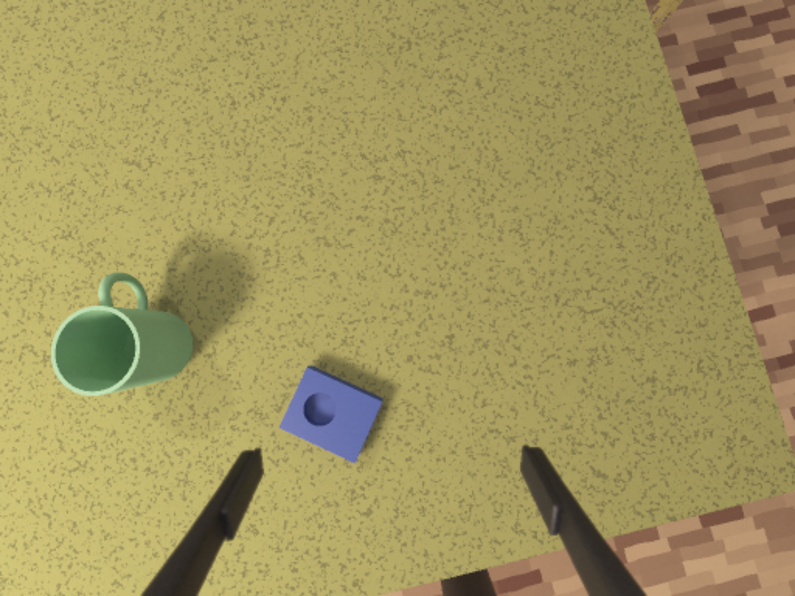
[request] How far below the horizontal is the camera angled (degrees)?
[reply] 85
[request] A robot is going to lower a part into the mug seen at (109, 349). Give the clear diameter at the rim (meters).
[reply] 0.077
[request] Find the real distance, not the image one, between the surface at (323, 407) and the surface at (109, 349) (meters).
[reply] 0.248
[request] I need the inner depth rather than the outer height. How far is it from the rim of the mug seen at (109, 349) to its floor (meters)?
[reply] 0.088
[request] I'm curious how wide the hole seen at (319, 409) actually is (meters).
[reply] 0.037
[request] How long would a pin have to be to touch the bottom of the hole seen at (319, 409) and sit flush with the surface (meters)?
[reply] 0.013
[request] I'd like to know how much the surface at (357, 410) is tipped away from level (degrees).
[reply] 0
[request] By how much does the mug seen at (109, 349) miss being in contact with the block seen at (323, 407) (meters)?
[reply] 0.135
